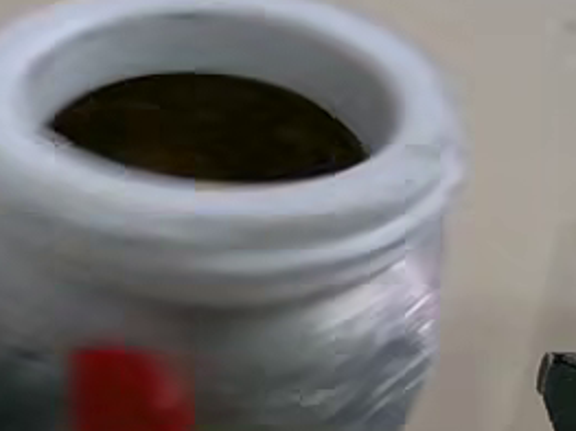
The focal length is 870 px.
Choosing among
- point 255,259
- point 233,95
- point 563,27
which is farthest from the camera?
point 563,27

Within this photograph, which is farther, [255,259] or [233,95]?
[233,95]

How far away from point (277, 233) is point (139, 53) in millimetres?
29

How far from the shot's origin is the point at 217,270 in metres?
0.063

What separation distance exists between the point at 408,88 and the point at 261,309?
0.086ft

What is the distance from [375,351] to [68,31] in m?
0.041

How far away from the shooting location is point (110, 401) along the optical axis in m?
0.069

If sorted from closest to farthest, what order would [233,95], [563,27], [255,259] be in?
[255,259], [233,95], [563,27]

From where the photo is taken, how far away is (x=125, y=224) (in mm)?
63

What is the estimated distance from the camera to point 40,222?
6.5cm

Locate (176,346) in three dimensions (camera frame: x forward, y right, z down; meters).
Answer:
(0.067, -0.009, 0.010)

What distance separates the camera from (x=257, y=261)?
64 mm

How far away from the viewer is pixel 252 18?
0.281ft

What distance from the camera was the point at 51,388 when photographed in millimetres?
71

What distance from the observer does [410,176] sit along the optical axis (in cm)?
7.1

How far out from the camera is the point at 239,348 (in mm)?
67

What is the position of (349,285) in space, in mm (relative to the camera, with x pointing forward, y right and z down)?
(70, 5, 6)

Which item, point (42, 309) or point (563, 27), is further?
point (563, 27)

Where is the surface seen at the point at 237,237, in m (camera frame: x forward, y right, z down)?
(0.064, -0.004, 0.002)

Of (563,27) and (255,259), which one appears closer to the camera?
(255,259)

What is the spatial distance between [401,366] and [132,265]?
0.131ft
